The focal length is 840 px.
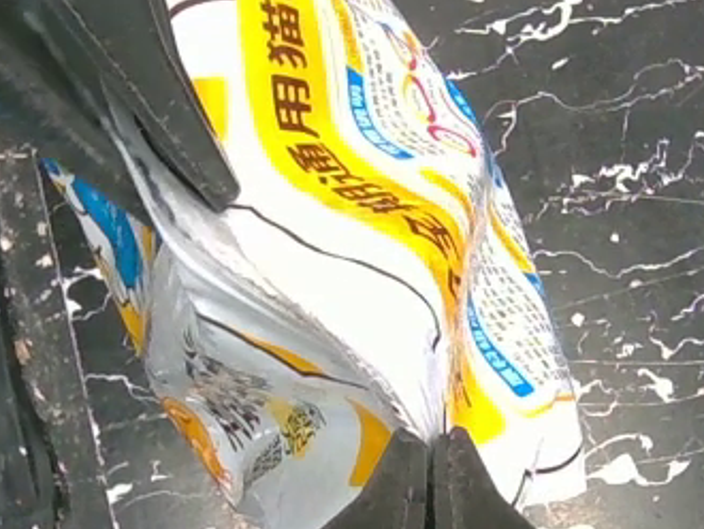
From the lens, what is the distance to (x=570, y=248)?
0.436m

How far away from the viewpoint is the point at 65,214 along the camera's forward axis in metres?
0.468

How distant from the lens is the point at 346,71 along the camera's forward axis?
0.693ft

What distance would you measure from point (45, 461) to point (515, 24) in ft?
1.128

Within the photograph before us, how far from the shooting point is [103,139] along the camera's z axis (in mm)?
150

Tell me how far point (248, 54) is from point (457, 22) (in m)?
0.311

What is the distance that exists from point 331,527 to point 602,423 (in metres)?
0.347

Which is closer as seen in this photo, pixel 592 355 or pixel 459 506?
pixel 459 506

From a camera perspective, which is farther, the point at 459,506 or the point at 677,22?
the point at 677,22

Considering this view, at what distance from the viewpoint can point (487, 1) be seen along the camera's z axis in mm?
474

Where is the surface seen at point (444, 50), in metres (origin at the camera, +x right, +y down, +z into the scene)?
(0.052, -0.117, 0.469)

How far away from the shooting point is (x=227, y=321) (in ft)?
0.557

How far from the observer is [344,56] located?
0.696ft

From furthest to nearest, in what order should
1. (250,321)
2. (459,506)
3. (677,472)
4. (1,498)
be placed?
(1,498), (677,472), (250,321), (459,506)

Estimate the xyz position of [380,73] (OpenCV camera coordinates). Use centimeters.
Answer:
(0.8, -4.9, 22.3)

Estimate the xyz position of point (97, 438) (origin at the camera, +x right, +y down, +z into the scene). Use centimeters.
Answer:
(-13.1, 9.0, 44.1)

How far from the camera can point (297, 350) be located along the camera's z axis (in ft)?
0.544

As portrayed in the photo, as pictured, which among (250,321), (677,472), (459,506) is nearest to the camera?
(459,506)

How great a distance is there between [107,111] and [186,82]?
0.015 m

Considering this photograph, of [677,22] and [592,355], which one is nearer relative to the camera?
[592,355]

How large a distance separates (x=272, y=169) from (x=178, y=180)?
0.89 inches

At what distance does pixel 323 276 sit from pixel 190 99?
4.1cm

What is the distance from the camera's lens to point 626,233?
0.435 m
